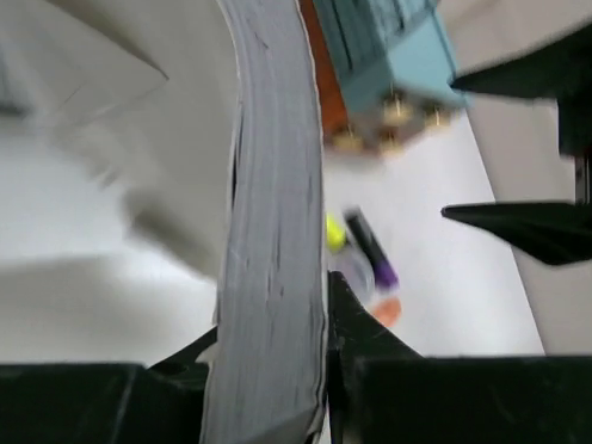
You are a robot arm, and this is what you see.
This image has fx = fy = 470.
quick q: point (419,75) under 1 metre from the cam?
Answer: Yes.
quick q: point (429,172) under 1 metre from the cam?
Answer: Yes.
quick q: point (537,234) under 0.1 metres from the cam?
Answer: No.
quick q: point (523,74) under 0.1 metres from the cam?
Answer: No.
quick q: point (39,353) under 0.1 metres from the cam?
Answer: No.
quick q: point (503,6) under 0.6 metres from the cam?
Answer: No.
